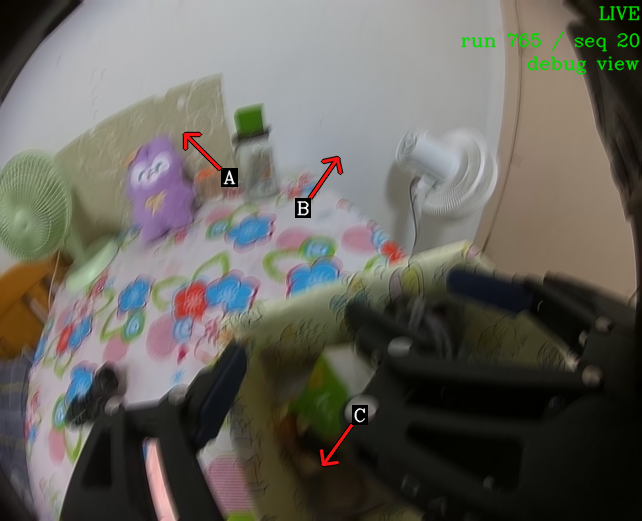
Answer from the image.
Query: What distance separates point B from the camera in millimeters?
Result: 616
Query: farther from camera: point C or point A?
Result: point A
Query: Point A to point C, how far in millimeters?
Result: 605
